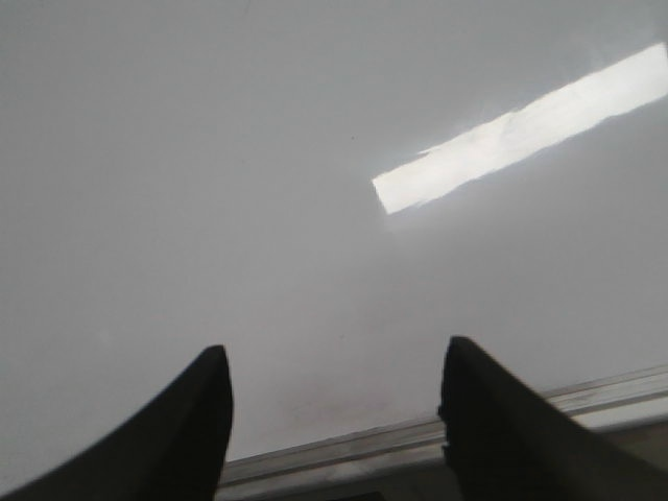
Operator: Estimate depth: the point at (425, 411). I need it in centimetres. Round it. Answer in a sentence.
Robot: The point at (425, 411) appears at a camera distance of 24 centimetres.
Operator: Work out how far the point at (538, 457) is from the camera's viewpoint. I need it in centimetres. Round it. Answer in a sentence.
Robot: The distance between the lens and the point at (538, 457) is 7 centimetres.
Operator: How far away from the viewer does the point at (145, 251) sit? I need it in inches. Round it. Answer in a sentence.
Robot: The point at (145, 251) sits 13 inches from the camera.
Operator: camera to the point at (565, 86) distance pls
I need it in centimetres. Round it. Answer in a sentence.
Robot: The point at (565, 86) lies at roughly 25 centimetres from the camera.
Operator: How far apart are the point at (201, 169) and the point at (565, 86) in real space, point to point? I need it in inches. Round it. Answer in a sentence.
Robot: A string stretched from the point at (201, 169) to the point at (565, 86) would measure 8 inches.
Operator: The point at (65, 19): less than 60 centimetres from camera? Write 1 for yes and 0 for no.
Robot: 1
